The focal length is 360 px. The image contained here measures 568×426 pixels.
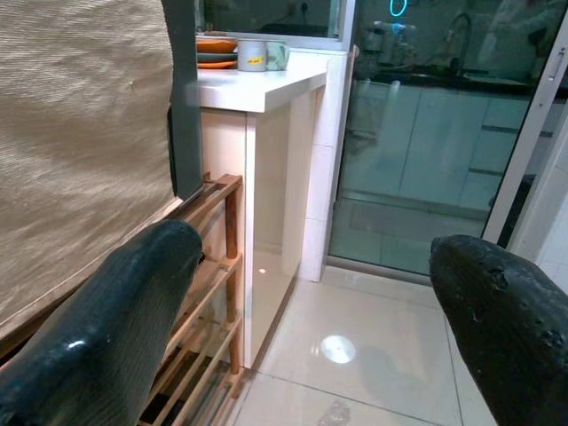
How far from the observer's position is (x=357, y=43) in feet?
3.679

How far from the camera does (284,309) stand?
47.55 inches

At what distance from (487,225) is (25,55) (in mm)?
1362

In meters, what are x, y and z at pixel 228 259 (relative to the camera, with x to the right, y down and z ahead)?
(-0.119, 0.106, 0.763)

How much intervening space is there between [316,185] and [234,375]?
59.6 cm

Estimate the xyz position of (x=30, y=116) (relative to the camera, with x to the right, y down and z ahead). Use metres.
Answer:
(-0.201, -0.074, 0.283)

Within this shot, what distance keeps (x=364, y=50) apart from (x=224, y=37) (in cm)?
47.9

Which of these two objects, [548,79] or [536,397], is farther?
[548,79]

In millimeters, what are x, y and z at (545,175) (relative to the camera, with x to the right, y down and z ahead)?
(808, -107, 1110)

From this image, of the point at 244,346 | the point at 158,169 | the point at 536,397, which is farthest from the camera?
the point at 244,346

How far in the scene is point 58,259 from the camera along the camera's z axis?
33.3 cm

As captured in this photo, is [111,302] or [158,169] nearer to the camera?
[111,302]

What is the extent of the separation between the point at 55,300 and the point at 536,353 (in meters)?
0.385

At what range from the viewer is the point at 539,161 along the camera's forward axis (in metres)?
1.140

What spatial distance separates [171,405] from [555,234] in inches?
45.22

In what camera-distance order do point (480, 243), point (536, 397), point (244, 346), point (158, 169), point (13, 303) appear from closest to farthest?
point (536, 397), point (480, 243), point (13, 303), point (158, 169), point (244, 346)

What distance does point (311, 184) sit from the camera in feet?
3.768

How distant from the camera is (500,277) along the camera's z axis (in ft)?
0.237

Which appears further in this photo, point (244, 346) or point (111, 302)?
point (244, 346)

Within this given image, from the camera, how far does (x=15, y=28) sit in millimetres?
262

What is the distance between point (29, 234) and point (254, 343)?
27.77 inches

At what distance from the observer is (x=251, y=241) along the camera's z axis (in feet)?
2.522

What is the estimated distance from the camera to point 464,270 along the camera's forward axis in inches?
3.27
